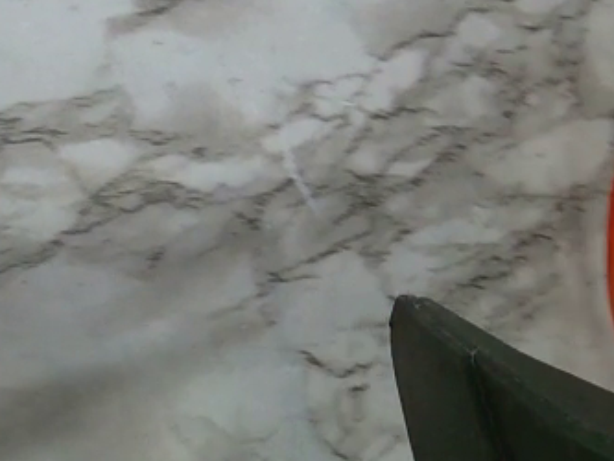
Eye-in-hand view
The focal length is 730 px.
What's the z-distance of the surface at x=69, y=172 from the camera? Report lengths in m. about 0.203 meters
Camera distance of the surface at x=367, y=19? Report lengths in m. about 0.262 meters
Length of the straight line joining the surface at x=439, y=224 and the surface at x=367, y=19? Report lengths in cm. about 7.9 centimeters
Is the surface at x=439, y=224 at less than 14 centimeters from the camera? nope
